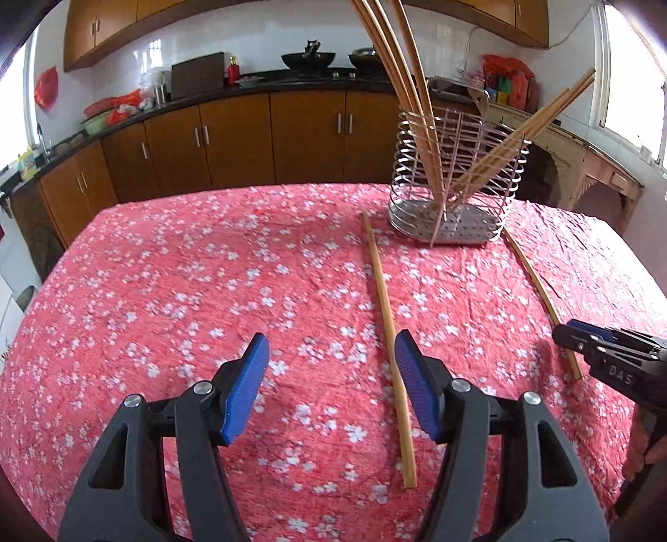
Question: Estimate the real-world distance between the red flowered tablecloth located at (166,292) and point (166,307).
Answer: approx. 2.0 cm

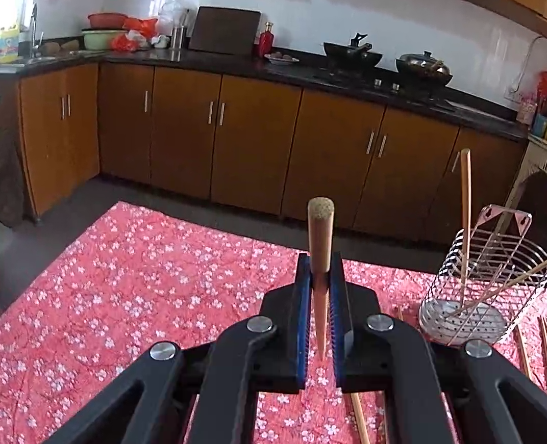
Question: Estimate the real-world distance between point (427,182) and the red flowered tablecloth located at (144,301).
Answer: approx. 138.9 cm

